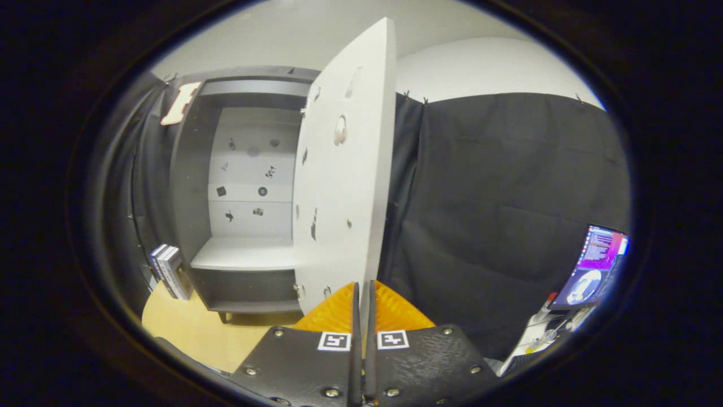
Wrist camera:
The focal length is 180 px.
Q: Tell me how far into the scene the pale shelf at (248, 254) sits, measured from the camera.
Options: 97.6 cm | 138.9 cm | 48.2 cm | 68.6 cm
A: 48.2 cm
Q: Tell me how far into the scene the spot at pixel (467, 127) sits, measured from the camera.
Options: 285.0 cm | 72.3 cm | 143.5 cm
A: 72.3 cm
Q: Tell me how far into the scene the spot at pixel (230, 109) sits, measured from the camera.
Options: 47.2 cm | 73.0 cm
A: 47.2 cm
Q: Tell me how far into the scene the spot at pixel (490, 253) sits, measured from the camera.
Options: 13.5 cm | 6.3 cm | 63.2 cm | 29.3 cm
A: 63.2 cm
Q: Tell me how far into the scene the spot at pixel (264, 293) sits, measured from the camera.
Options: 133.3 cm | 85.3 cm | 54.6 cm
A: 54.6 cm
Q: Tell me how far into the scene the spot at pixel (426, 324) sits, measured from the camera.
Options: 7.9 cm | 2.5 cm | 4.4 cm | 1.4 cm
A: 7.9 cm
